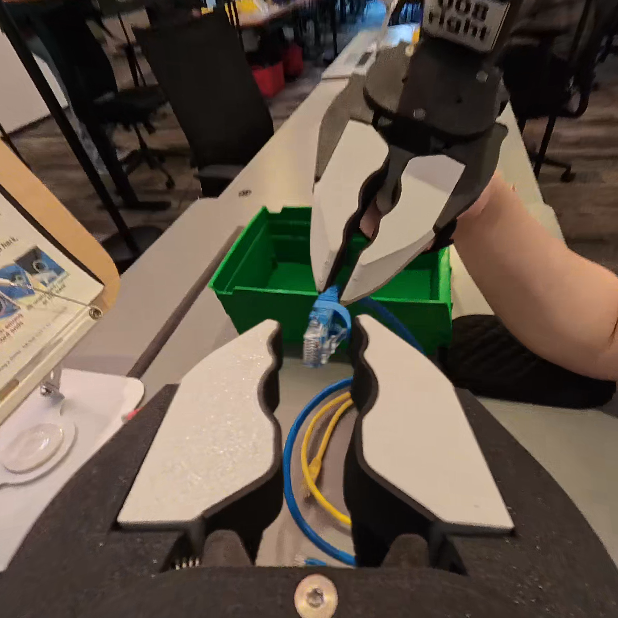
Q: In this picture, how far from the camera is point (578, 270)?
A: around 0.326 metres
Q: Nearer to camera: point (603, 217), or point (401, 531)?
A: point (401, 531)
Q: How much distance lies between point (165, 425) and point (578, 270), point to point?
A: around 0.378 metres
Q: point (44, 428) further than 0.6 metres from cam
A: no
Q: From where the camera stands, is point (165, 425) or point (548, 20) closer?
A: point (165, 425)
Q: For this image, determine the depth of point (439, 444).
A: around 0.074 metres
Q: Between point (401, 531) and point (603, 217), what's the distance?
A: around 2.446 metres
Q: Using depth, how far is point (44, 428) from point (548, 20)?
A: around 2.176 metres
